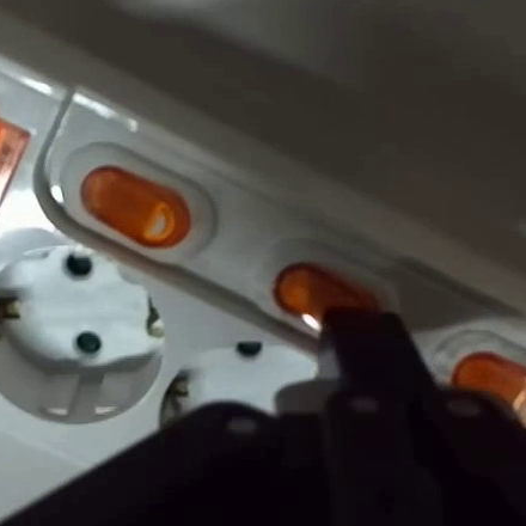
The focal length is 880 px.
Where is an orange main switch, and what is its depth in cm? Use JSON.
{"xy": [312, 292], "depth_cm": 17.4}
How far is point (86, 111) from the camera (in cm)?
16.3
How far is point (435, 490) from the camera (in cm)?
10.0
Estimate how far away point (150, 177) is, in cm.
16.9
